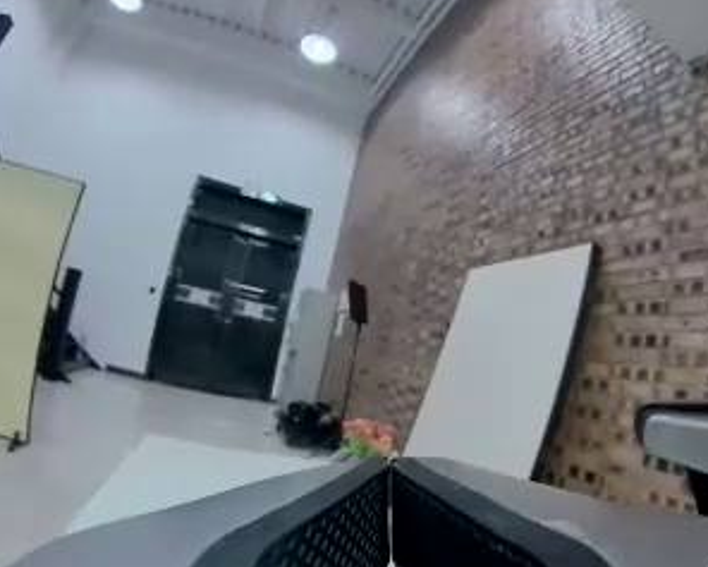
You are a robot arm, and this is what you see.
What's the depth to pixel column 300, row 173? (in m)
6.014
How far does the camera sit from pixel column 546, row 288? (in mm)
1503
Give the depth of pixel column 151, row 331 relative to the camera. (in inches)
199.2
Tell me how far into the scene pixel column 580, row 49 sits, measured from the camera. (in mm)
1661
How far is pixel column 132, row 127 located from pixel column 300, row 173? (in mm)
2821
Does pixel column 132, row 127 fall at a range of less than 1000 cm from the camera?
Yes
